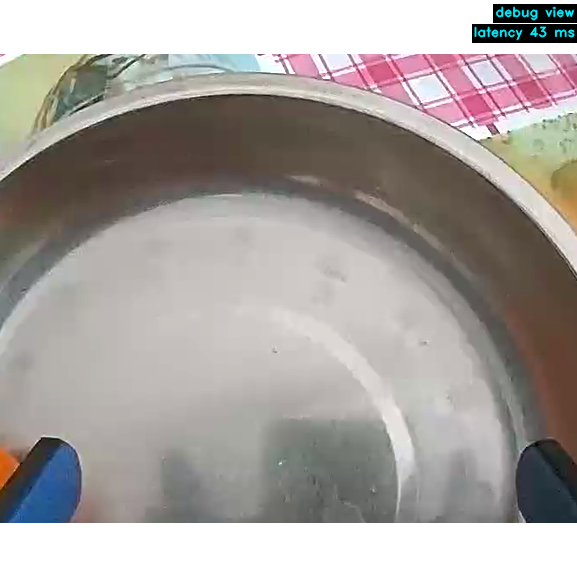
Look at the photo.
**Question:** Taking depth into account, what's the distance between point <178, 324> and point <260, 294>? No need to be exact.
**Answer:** roughly 3 centimeters

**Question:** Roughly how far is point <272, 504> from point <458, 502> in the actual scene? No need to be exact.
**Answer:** roughly 5 centimeters

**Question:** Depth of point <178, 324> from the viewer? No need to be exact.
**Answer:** roughly 16 centimeters

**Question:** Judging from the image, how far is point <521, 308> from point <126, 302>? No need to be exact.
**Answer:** roughly 12 centimeters

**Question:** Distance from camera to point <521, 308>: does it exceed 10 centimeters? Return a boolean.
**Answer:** true

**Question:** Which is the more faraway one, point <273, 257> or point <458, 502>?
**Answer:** point <273, 257>

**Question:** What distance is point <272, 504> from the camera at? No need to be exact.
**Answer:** roughly 14 centimeters

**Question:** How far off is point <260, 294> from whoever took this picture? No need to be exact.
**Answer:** roughly 16 centimeters

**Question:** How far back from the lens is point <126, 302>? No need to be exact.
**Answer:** roughly 16 centimeters

